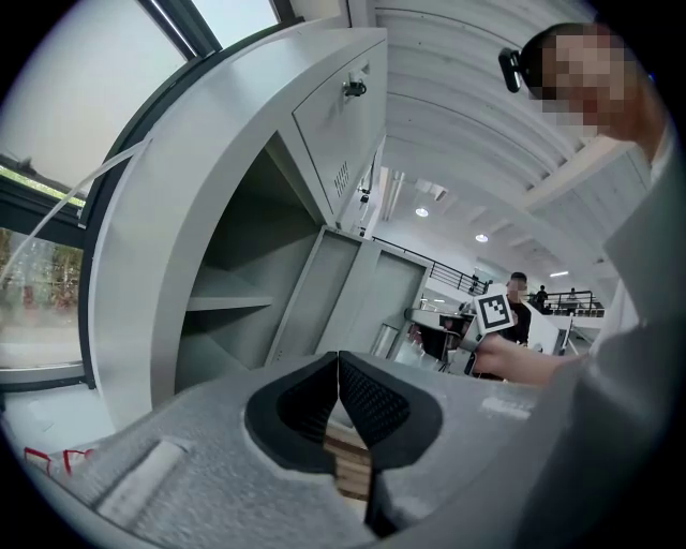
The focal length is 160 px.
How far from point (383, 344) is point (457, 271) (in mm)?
6902

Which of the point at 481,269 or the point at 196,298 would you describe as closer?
the point at 196,298

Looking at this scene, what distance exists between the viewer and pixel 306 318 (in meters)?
0.367

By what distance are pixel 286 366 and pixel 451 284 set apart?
23.740ft

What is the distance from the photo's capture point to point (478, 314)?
0.212 metres

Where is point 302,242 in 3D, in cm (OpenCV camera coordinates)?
(-9.4, -7.2, 38.2)

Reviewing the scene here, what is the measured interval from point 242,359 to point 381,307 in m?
0.391

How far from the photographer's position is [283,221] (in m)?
0.394

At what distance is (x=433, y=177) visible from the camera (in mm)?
1411

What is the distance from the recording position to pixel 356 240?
14.27 inches

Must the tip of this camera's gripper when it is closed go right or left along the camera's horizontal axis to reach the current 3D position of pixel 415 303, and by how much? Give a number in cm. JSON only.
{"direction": "right", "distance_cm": 15.1}

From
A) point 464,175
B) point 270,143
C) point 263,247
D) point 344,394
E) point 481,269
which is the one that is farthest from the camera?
point 481,269

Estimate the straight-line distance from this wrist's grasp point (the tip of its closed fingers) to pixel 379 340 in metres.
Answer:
0.256

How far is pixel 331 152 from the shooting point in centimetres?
24.4

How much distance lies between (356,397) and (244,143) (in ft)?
0.682

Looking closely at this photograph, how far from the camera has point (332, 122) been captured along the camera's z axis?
201mm

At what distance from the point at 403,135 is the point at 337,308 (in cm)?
196.1

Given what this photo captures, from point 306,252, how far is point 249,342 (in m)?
0.280

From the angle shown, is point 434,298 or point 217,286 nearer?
point 217,286

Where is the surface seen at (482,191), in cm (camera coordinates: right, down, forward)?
(147.0, -84.8, 126.2)

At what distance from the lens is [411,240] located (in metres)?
6.056

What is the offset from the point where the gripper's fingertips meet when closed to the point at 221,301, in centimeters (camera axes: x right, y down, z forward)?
(-19.7, -0.7, 10.8)

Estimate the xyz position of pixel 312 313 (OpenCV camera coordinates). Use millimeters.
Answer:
(-69, 97, 370)

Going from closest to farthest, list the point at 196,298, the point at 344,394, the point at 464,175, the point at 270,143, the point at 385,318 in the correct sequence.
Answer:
the point at 344,394 → the point at 270,143 → the point at 196,298 → the point at 385,318 → the point at 464,175

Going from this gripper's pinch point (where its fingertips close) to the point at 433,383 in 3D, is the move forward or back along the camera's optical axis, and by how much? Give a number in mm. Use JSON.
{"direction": "back", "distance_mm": 49}

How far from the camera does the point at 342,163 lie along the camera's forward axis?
301 mm

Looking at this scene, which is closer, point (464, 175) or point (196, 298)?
point (196, 298)
